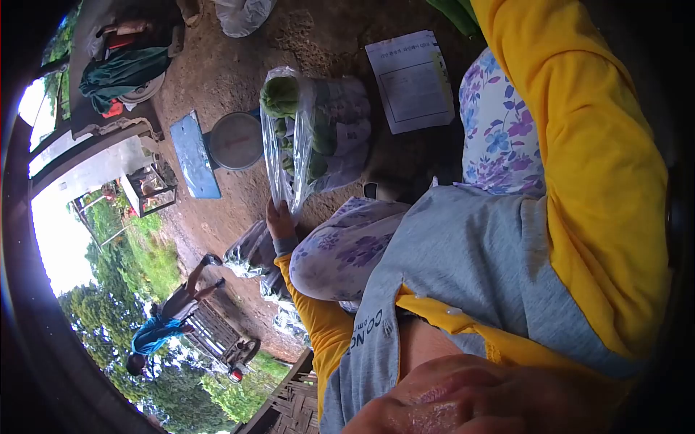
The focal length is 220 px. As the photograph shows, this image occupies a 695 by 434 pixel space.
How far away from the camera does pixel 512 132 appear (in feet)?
0.53

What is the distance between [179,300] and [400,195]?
2020 mm

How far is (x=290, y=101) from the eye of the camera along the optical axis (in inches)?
13.20

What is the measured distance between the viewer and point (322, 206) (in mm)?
861

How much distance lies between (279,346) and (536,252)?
3.08 metres

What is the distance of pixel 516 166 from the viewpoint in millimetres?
192

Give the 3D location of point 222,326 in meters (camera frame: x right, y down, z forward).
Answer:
(-1.476, 1.319, 2.170)

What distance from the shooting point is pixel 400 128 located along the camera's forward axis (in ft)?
1.93

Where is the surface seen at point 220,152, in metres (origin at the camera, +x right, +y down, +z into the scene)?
(-0.426, -0.228, 0.658)

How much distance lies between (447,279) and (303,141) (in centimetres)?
33.5

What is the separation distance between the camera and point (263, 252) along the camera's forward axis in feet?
3.01

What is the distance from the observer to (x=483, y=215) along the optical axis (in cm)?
16.8

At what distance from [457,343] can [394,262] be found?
13.6 cm

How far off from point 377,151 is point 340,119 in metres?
0.22

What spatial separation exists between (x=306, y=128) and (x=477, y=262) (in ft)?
1.15

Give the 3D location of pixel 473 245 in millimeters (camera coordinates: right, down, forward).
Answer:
(107, 23, 161)

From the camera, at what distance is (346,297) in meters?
0.40

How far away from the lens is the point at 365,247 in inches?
15.48

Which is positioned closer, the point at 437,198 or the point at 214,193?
the point at 437,198
